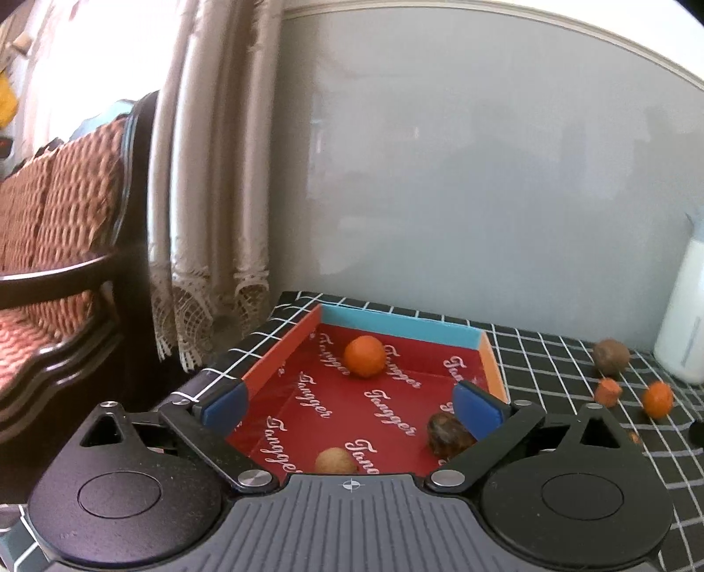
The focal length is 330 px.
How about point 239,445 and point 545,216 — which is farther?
point 545,216

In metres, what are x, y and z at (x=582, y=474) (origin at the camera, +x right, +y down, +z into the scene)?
(0.051, 0.038, 0.053)

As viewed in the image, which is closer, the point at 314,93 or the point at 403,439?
the point at 403,439

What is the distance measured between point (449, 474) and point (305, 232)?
1.732 ft

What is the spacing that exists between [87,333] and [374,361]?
552 mm

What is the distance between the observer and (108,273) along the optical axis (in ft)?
1.451

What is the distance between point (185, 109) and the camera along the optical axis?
1.250 feet

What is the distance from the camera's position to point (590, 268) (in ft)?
1.387

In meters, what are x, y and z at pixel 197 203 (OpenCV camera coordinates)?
(-0.236, -0.154, 0.446)

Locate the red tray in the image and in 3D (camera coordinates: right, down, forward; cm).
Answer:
[398,331], at (4.5, 2.6, 31.8)

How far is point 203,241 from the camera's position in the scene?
478 mm

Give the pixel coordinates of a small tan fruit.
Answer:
(336, 460)

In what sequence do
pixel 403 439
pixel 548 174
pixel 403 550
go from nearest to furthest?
pixel 403 550
pixel 403 439
pixel 548 174

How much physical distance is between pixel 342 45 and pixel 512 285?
49.3cm

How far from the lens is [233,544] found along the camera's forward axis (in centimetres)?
4.1

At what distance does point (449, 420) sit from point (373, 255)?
35.6cm

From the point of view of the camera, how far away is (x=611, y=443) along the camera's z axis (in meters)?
0.065

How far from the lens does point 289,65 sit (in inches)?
18.62

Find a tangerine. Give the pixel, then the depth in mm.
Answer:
[365,356], 296 mm

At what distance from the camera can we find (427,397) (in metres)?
0.288
